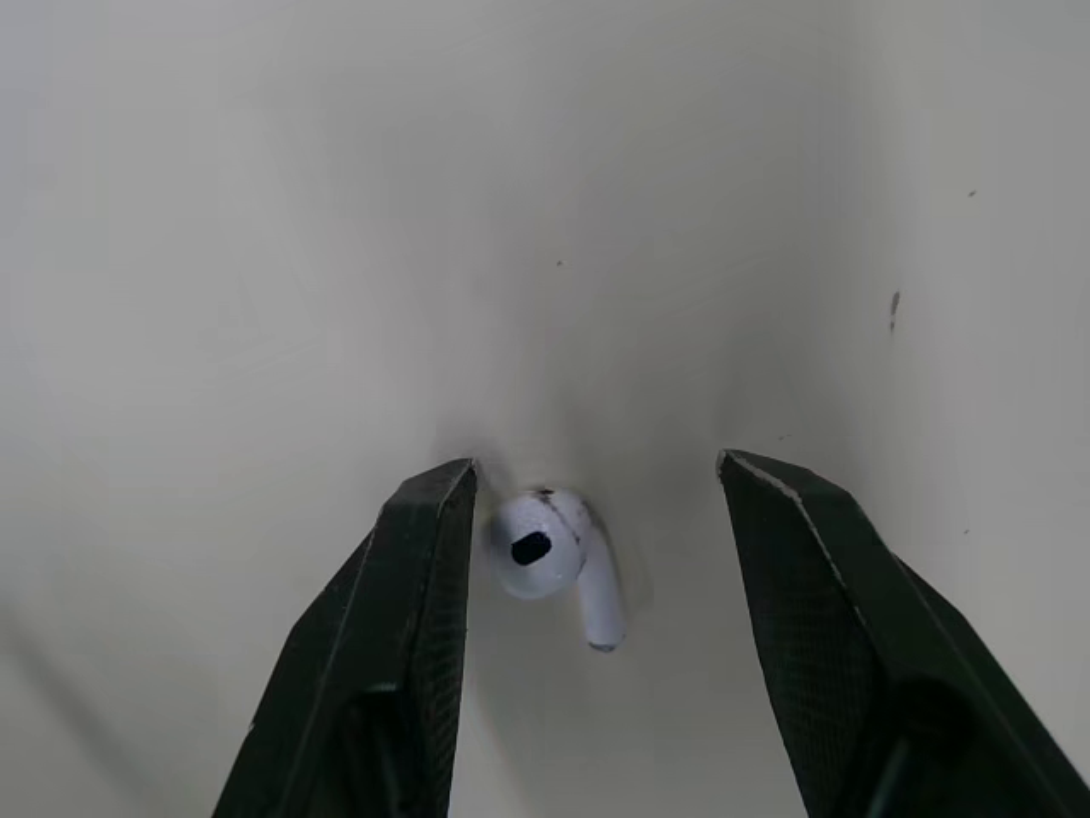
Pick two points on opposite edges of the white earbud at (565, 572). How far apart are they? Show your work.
Physical span ~ 1.7 cm
Edges: (510, 591), (610, 557)
Apparent span = sqrt((610 - 510)**2 + (591 - 557)**2) = 106 px
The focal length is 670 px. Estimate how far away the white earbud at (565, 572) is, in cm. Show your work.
Depth = focal length * physical span / apparent span = 670 * 1.7 / 106 = 10.7 cm
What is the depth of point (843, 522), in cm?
7.2
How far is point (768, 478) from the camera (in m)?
0.08
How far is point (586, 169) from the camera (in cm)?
9.5
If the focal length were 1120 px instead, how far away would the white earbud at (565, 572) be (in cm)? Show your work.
Depth = focal length * physical span / apparent span = 1120 * 1.7 / 106 = 18.0 cm
